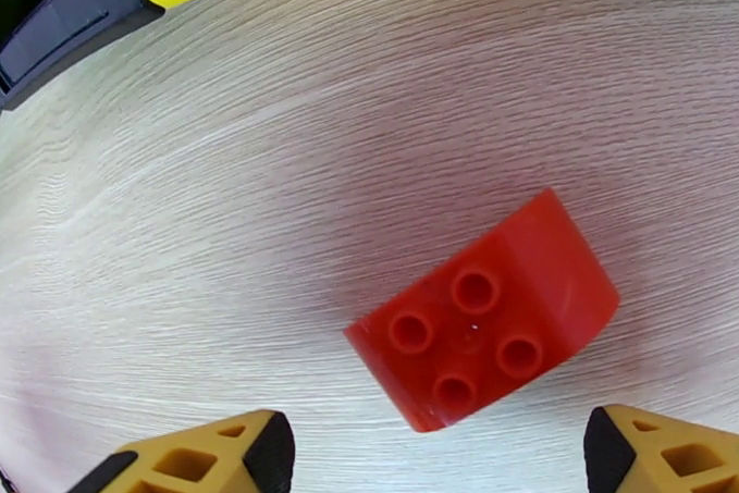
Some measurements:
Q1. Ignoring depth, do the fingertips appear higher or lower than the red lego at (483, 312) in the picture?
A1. lower

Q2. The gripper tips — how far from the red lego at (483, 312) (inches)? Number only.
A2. 1.2

